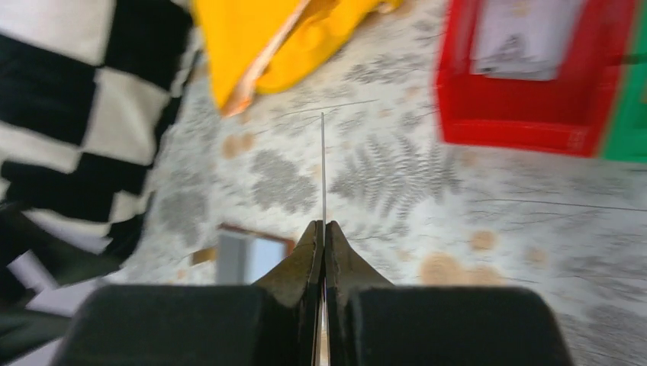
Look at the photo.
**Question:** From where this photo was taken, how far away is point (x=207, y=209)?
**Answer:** 21.7 inches

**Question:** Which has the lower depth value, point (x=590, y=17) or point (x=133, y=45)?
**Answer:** point (x=590, y=17)

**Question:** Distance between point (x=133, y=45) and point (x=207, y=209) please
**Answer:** 11.0 inches

